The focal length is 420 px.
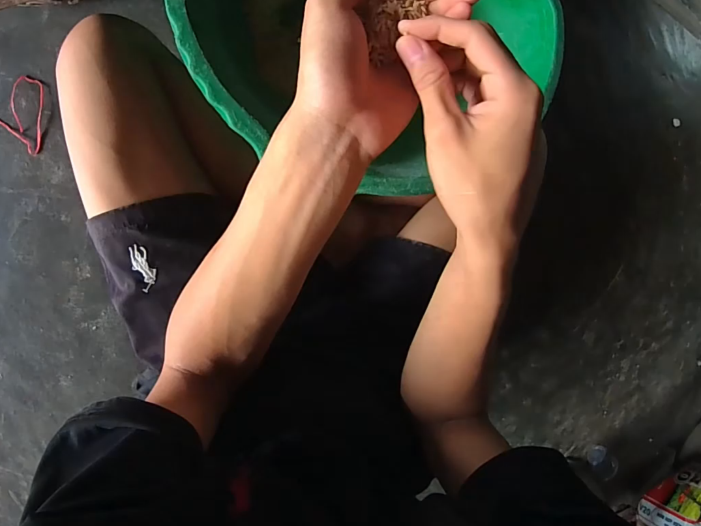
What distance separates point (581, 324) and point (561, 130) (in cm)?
41.4

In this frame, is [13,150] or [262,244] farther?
[13,150]

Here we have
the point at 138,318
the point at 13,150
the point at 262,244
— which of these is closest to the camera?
the point at 262,244

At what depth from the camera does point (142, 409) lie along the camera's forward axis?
0.787ft

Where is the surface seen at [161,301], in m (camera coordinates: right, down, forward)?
(-0.171, 0.039, 0.357)

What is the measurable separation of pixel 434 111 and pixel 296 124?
0.249ft

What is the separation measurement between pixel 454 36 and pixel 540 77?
0.312m

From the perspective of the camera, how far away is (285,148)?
0.733 ft

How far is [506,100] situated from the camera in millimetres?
193

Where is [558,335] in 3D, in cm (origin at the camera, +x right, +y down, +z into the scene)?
(44.4, 16.4, 80.8)

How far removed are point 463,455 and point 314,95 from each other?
291 millimetres

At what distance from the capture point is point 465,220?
0.741 feet

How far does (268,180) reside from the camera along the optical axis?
0.237 meters

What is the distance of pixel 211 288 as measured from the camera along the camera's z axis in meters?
0.278

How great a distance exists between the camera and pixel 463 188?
216mm

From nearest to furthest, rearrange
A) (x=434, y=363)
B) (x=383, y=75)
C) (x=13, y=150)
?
1. (x=383, y=75)
2. (x=434, y=363)
3. (x=13, y=150)

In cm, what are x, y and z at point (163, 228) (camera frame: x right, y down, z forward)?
(-17.0, -2.9, 35.6)

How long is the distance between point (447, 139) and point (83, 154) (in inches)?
12.80

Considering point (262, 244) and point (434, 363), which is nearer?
point (262, 244)

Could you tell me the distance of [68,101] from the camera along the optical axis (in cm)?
31.5

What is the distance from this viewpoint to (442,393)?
33.3cm

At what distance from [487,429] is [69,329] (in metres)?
0.578
